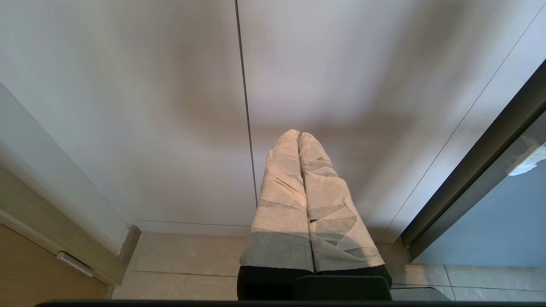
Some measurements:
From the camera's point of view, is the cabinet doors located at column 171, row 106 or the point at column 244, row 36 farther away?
the cabinet doors located at column 171, row 106

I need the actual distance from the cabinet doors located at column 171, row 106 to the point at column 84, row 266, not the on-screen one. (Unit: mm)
543 mm

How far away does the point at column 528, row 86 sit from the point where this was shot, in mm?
527 mm

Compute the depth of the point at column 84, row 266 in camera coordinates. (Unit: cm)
74.4 cm

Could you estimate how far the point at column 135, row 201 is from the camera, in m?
0.850 m

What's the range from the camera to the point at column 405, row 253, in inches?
41.7 in

